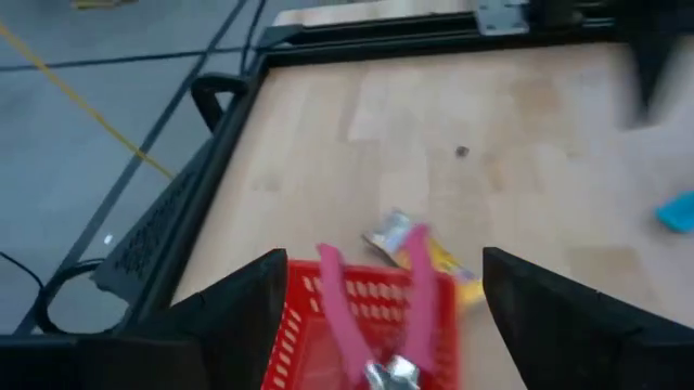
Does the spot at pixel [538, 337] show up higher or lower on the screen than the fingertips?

The spot at pixel [538, 337] is lower in the 2D image.

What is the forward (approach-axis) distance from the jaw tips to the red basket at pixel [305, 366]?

3.1 inches or so.

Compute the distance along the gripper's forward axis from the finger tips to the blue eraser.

It's 5.4 inches.

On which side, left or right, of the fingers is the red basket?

It's left for the red basket.

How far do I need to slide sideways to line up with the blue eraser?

Probably 8.9 inches to the right.

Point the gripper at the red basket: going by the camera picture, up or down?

Direction: down.

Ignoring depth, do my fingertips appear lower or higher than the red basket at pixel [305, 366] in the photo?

The fingertips are higher in the photo.

